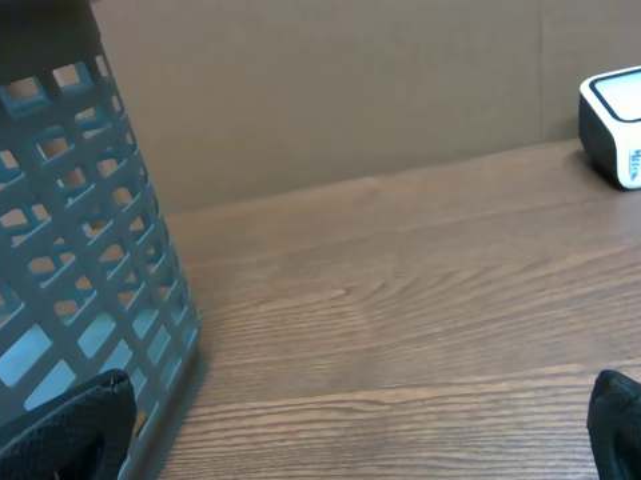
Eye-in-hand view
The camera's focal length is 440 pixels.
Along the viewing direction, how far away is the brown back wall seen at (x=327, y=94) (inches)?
23.5 inches
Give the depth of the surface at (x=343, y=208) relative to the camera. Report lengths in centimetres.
56.0 centimetres
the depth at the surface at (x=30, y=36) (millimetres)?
213 millimetres
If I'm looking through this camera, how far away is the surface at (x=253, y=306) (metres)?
0.433 metres
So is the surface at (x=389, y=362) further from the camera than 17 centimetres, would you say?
yes
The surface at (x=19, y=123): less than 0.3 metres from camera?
yes
